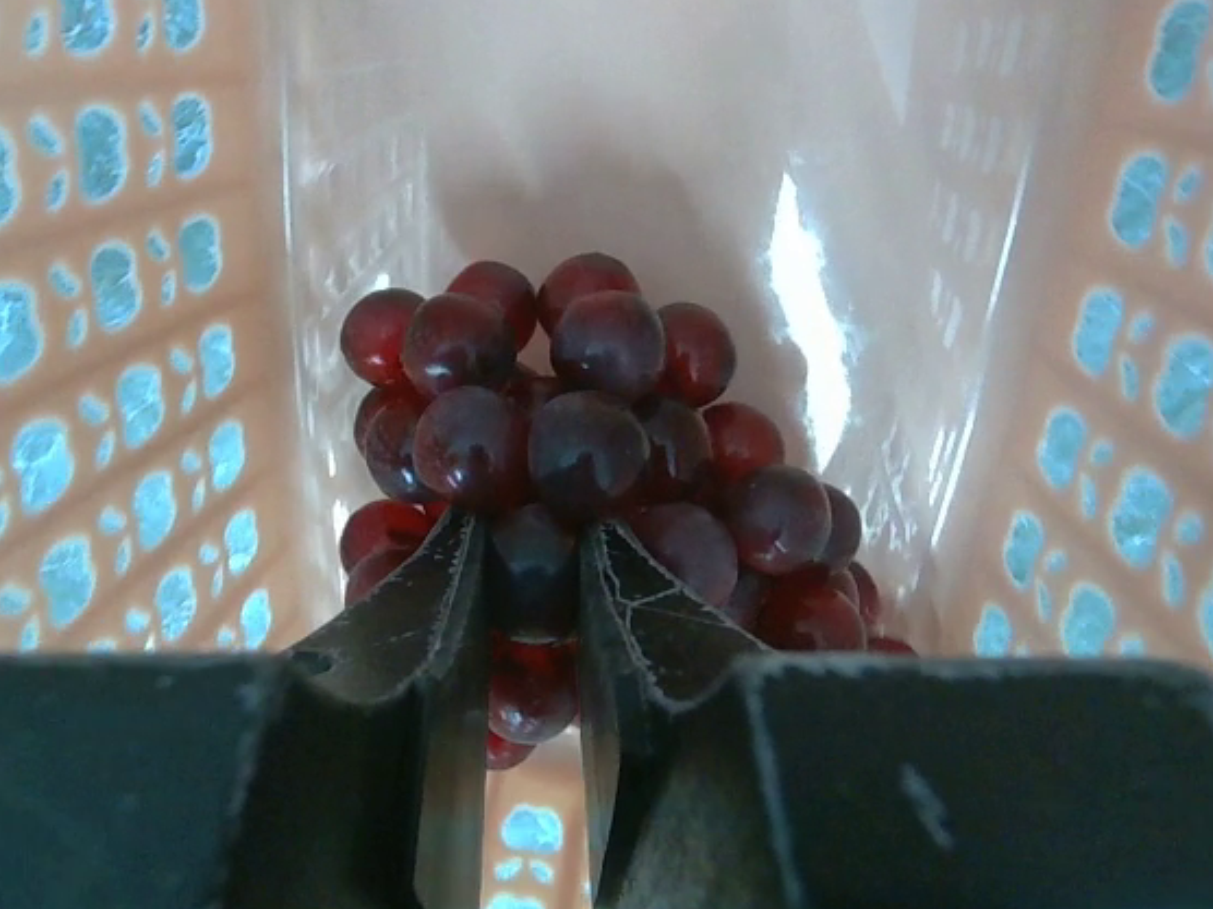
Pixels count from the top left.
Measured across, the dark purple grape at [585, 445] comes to 17 millimetres.
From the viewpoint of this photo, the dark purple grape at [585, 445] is 120 millimetres away.
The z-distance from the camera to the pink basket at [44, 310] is 125 millimetres.
